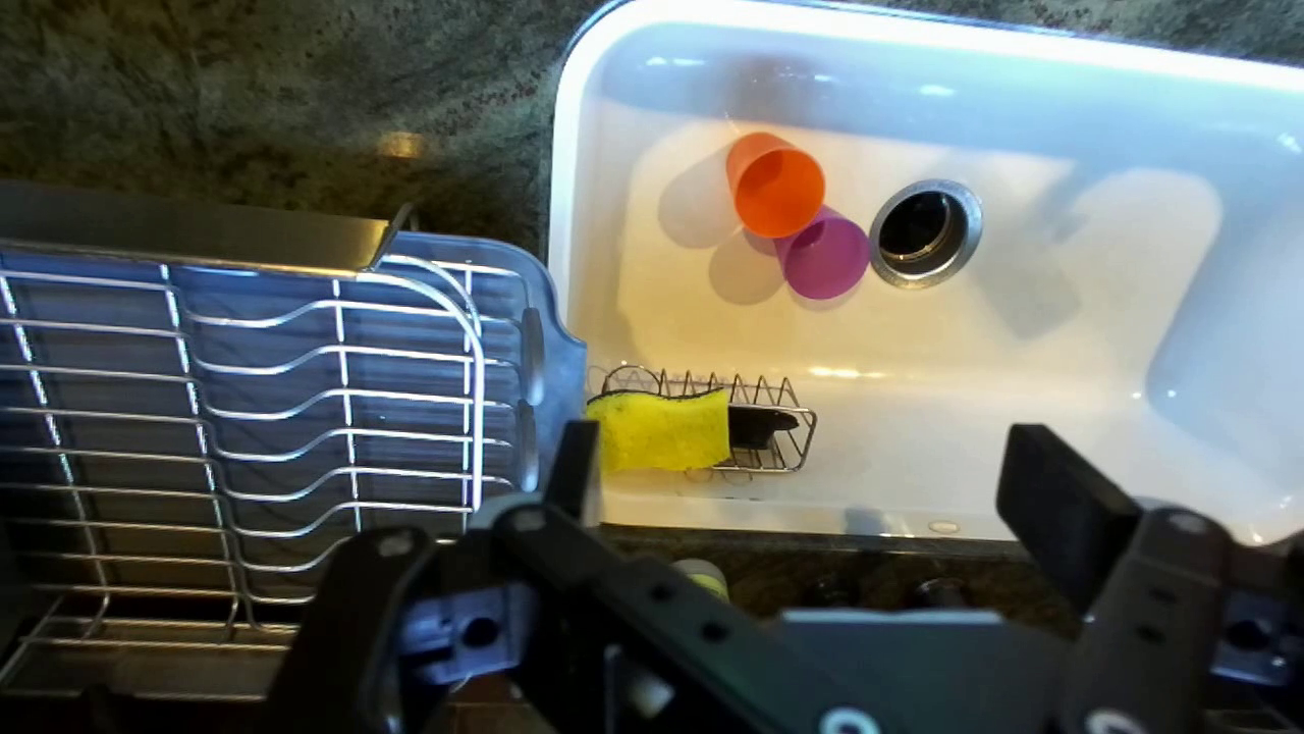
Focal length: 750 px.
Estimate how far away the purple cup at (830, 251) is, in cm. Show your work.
True size ≈ 7.5 cm
Opposite edges: (787, 280), (863, 230)
Size in pixels = √((863 − 787)² + (280 − 230)²) = 91 px
Depth = focal length × true size ÷ size in pixels = 750 × 7.5 ÷ 91 = 61.8 cm
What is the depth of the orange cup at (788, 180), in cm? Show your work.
True size ≈ 7.7 cm
Opposite edges: (731, 194), (821, 172)
Size in pixels = √((821 − 731)² + (194 − 172)²) = 93 px
Depth = focal length × true size ÷ size in pixels = 750 × 7.7 ÷ 93 = 62.1 cm
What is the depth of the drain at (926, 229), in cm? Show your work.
True size ≈ 10.2 cm
Opposite edges: (926, 180), (926, 286)
Size in pixels = 286 − 180 = 106 px
Depth = focal length × true size ÷ size in pixels = 750 × 10.2 ÷ 106 = 72.2 cm
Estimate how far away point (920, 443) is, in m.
0.711
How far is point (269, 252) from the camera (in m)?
0.370
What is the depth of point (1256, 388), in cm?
68.9
